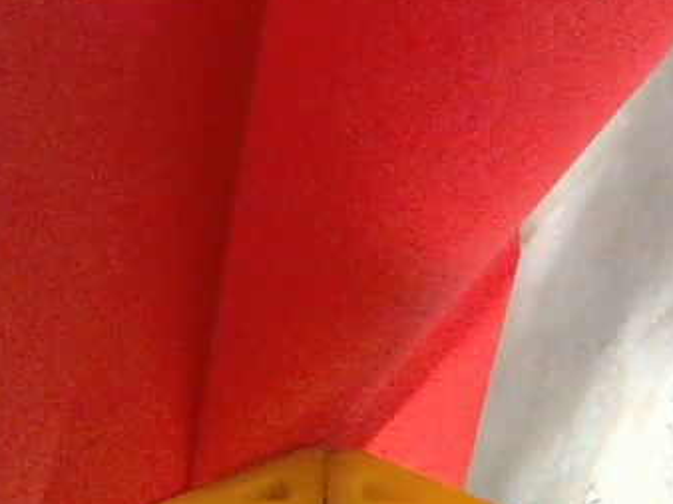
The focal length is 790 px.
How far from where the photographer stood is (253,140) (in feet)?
0.232

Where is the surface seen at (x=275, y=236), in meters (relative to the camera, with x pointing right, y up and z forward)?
(-0.006, 0.002, 0.076)

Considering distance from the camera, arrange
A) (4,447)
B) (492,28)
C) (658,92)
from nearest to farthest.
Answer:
(4,447) < (492,28) < (658,92)

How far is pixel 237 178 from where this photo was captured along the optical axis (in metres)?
0.071

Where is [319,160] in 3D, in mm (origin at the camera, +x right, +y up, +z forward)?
(-2, 9, 77)

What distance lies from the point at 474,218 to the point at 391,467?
0.103 feet

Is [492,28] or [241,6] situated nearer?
[241,6]

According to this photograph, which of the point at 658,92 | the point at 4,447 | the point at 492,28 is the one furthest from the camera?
the point at 658,92

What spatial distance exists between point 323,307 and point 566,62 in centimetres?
4.4

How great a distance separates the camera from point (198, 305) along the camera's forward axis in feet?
0.238

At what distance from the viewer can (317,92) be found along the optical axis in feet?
0.241

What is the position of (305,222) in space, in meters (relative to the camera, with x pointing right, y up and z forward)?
(-0.003, 0.003, 0.078)

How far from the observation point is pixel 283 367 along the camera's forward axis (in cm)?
8.3

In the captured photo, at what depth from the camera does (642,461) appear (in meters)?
0.226

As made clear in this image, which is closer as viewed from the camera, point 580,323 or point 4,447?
point 4,447

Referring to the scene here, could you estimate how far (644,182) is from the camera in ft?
0.489

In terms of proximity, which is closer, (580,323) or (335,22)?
(335,22)

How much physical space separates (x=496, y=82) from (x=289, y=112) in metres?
0.029

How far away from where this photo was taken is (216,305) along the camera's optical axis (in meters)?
0.074

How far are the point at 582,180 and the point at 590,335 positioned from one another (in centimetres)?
4.1

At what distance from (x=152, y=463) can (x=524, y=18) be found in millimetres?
62

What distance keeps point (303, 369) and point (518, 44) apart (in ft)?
0.144

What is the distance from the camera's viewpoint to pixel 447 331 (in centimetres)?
10.5
